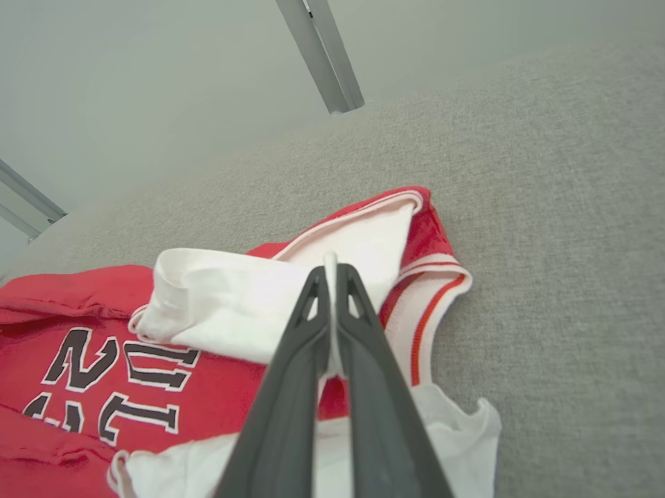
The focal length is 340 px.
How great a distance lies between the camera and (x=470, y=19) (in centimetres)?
50.1

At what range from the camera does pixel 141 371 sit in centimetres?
19.0

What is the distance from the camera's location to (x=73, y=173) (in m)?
0.942

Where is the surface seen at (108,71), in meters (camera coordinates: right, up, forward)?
(-0.466, 0.371, 0.680)

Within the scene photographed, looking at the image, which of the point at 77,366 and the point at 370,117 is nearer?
the point at 77,366

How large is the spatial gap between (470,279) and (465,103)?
0.560ft

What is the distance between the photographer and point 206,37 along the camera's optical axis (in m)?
0.597

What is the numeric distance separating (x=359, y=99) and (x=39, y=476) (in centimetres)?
64.2

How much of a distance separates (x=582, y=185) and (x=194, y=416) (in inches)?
8.52

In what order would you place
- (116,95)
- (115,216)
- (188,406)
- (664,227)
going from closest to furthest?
(664,227) → (188,406) → (115,216) → (116,95)

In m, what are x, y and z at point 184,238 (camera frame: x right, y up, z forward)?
(-0.126, 0.008, 0.286)

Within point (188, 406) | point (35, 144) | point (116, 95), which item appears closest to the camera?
point (188, 406)

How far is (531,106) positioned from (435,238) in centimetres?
13.8

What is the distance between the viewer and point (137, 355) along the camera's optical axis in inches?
7.86

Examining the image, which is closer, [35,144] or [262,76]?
[262,76]

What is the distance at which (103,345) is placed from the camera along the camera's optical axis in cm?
21.9

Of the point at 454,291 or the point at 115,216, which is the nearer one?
the point at 454,291

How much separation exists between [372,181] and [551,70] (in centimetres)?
15.6

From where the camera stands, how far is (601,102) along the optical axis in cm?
19.9

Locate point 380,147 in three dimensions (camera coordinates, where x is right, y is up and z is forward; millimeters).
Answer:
(37, 77, 259)

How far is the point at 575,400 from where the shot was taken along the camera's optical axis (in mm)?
113

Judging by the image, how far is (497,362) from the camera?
0.129m

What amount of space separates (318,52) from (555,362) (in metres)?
0.607
